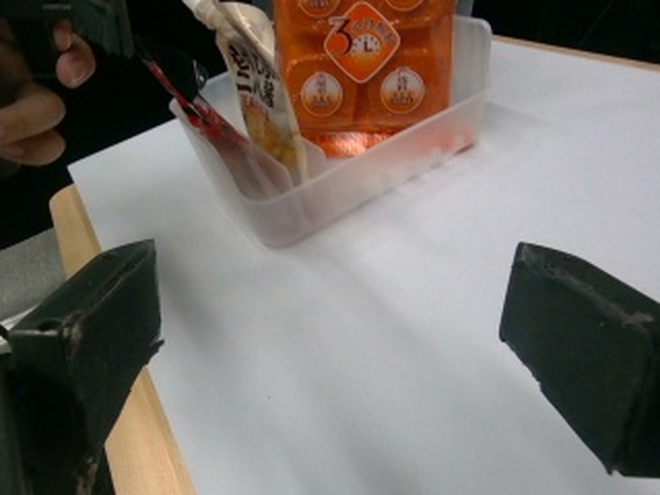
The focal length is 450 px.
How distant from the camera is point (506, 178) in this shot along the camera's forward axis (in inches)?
14.05

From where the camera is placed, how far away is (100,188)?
18.09 inches

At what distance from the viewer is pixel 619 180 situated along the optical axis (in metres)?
0.335

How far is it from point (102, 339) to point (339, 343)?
0.215m

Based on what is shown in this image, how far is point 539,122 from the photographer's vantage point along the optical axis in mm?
406

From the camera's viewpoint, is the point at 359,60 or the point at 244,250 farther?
the point at 359,60

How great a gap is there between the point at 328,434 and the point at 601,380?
17.9 centimetres

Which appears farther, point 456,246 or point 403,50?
point 403,50

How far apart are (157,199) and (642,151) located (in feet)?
1.327

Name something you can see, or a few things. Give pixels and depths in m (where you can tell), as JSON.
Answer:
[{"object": "clear plastic tub", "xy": [345, 174]}, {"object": "small pale pouch", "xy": [262, 93], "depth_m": 0.297}]

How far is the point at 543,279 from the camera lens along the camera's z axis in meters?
0.083

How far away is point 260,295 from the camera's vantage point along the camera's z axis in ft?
1.005

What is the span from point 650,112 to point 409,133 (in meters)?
0.211

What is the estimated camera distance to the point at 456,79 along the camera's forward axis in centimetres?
39.2

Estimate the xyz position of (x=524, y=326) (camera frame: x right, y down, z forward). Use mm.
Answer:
(37, 15, 89)

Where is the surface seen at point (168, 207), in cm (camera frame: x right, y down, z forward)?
(-15.3, -3.8, 40.9)

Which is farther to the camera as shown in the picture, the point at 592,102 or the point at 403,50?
the point at 592,102

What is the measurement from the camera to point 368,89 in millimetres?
387
